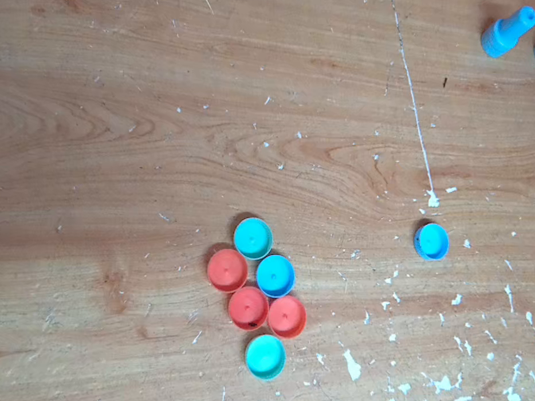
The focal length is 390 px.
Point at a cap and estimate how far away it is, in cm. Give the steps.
Position in the image: (256, 294)
Edges: (234, 292), (262, 323)
Span in pixels = sqrt((262 - 234)**2 + (323 - 292)**2) = 42 px
Actual span ~ 2.7 cm
Depth = focal length * actual span / span in pixels = 390 * 2.7 / 42 = 25.1 cm
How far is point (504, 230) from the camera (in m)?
0.325
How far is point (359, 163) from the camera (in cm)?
29.5
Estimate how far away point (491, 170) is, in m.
0.330
